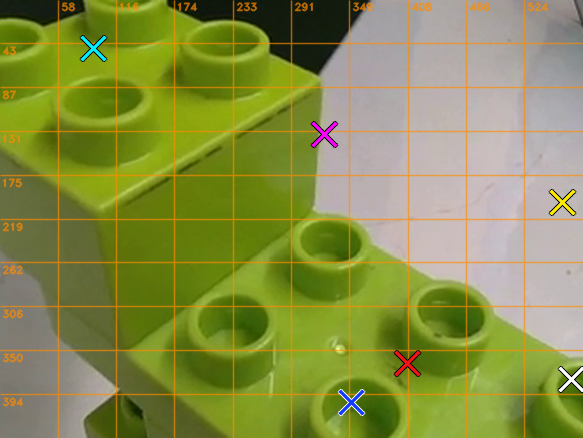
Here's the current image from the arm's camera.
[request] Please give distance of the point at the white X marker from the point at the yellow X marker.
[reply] 21.0 cm
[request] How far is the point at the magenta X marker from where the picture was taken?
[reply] 29.0 cm
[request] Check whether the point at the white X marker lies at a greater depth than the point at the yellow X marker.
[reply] no
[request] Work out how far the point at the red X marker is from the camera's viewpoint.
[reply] 7.1 cm
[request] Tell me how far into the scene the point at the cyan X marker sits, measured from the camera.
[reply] 8.0 cm
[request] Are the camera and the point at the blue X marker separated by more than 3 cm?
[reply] yes
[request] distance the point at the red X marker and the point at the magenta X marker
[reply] 22.5 cm
